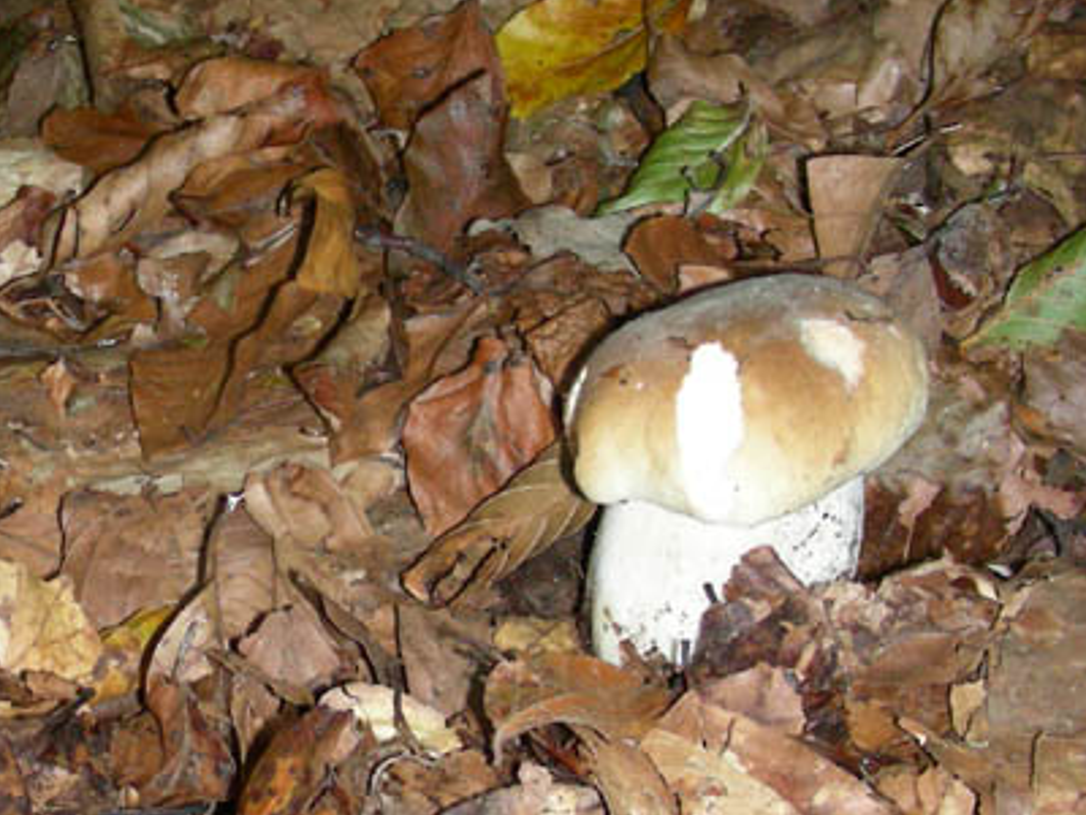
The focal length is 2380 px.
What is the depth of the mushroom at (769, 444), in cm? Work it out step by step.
Endpoints: (682, 298), (682, 664)
True span ≈ 8.0 cm
Apparent span = 664 - 298 = 366 px
Depth = focal length × true span / apparent span = 2380 × 8.0 / 366 = 52.0 cm
